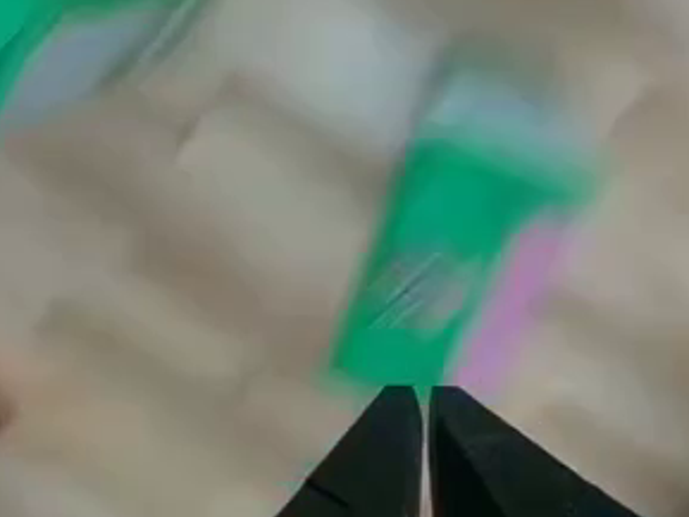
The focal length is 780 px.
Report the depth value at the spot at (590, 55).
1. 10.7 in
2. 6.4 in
1.

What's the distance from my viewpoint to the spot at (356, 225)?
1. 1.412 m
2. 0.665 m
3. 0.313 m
3.

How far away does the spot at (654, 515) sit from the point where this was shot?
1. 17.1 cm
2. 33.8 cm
2.

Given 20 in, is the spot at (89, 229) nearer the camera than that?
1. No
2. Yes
2.

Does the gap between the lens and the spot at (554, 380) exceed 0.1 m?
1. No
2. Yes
2.

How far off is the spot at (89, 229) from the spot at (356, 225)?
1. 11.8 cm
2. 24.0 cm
1.

